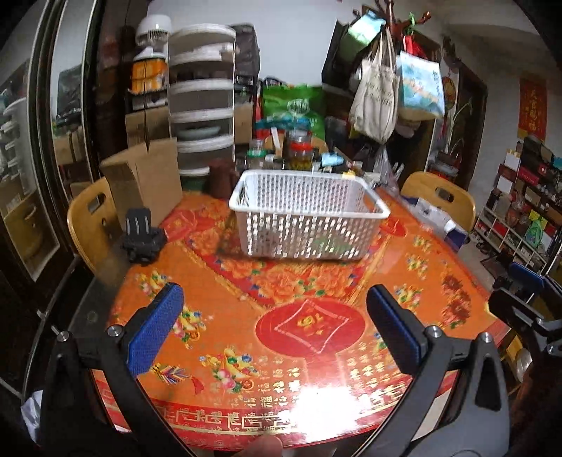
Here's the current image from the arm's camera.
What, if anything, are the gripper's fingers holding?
Nothing

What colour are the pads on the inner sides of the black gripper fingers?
The pads are blue.

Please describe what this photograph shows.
Black grippers with blue pads reach towards a table with a floral covering, on which a white perforated basket stands in front of jars, bags and a stack of white drawers in a cluttered room.

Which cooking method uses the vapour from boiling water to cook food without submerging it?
Steaming

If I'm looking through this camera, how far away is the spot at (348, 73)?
90.4 centimetres

